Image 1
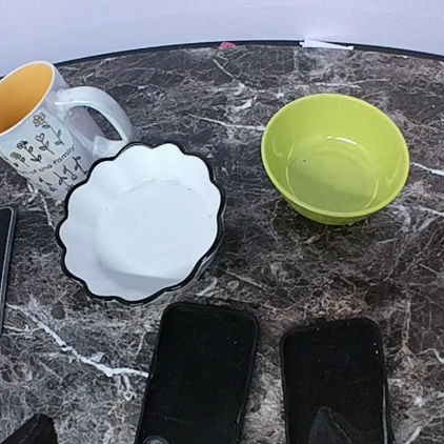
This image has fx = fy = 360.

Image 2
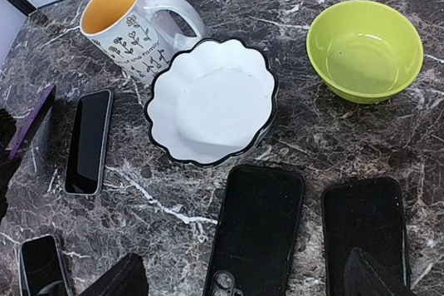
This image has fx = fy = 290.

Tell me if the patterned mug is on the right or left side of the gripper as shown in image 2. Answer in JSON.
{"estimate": "left"}

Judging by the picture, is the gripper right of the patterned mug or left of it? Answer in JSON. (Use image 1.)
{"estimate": "right"}

